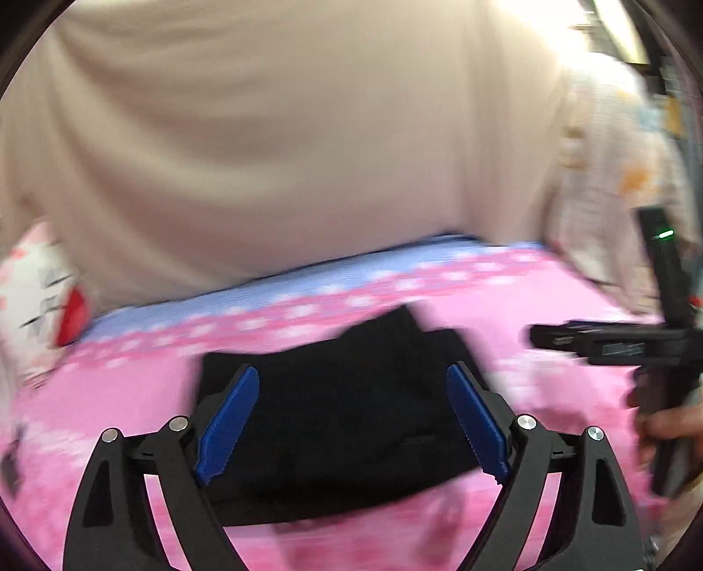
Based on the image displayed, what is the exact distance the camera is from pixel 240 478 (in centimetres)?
19.7

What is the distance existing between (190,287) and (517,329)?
63.5 cm

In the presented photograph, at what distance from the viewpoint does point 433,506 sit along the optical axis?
167 mm

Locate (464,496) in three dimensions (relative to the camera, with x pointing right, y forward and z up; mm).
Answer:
(96, 169, -173)

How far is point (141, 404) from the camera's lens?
281 millimetres

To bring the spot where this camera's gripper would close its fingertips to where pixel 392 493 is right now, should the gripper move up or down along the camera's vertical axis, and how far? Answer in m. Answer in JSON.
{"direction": "down", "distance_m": 0.134}

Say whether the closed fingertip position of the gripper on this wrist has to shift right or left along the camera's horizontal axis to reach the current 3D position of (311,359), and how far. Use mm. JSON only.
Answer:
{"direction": "left", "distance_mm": 52}

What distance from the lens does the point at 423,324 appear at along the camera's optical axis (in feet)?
1.247

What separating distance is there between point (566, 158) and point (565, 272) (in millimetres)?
234

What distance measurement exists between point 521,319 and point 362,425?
0.944 ft

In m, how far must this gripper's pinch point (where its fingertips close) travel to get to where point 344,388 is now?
0.175

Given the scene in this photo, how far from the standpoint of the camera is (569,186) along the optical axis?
1.240 feet

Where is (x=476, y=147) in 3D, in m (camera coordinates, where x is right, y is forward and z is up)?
(0.216, 0.386, 0.254)

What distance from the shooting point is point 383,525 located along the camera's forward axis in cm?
15.9

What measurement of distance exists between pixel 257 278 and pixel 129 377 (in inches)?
13.90

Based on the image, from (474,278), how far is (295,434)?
402mm

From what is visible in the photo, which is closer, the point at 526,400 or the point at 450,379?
the point at 450,379

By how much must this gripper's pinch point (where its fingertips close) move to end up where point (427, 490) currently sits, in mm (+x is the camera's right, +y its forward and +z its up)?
(65, 51, -134)

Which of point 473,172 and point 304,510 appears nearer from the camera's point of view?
point 304,510

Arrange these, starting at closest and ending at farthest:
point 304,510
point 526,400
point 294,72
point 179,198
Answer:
point 304,510 < point 526,400 < point 294,72 < point 179,198

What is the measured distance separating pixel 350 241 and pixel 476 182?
0.890ft

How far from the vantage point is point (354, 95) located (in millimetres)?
349

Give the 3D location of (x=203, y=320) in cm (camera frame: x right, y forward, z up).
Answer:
(-29.0, 47.1, -5.2)

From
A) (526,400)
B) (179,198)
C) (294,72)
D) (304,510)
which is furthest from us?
(179,198)

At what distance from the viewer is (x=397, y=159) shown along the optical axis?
0.418 m

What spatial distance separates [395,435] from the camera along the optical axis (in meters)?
0.231

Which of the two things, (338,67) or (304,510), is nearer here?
(304,510)
